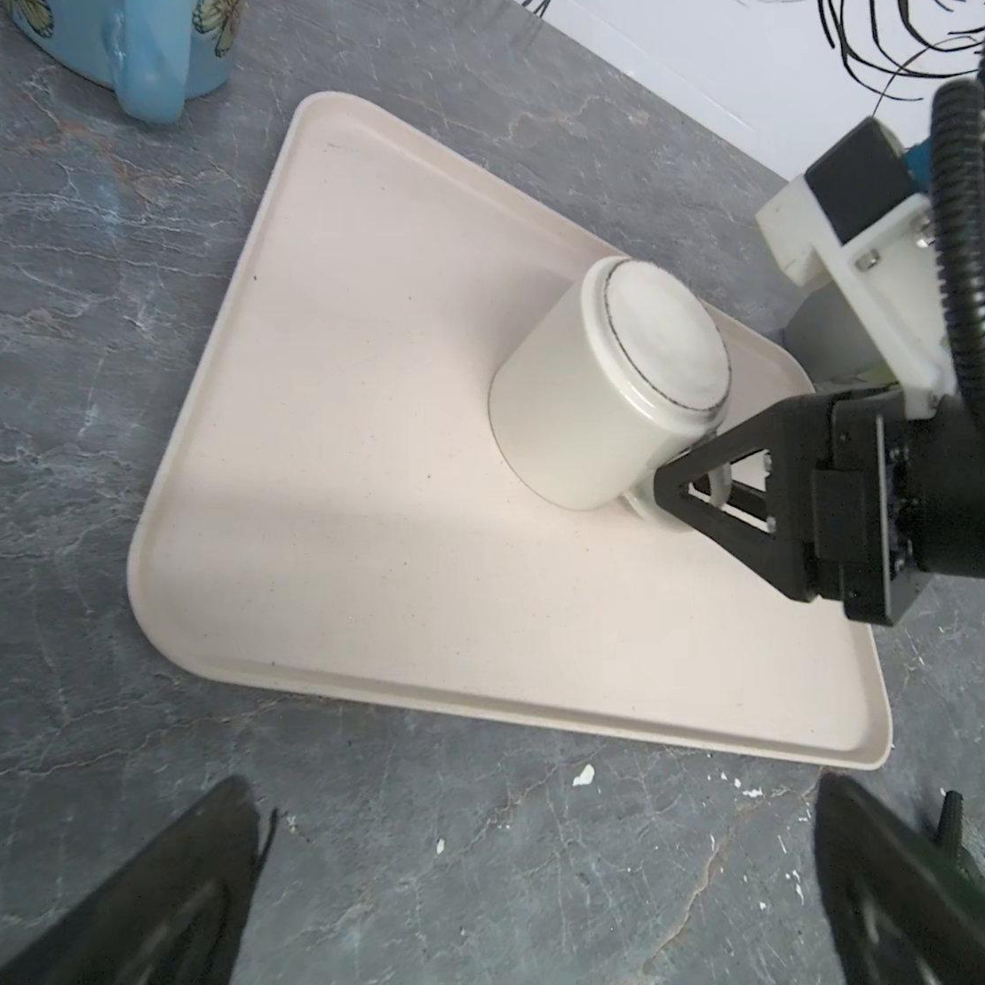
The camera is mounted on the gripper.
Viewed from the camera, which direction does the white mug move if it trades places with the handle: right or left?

Left.

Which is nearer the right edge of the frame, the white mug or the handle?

The white mug.

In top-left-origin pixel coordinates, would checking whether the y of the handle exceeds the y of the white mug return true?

No.

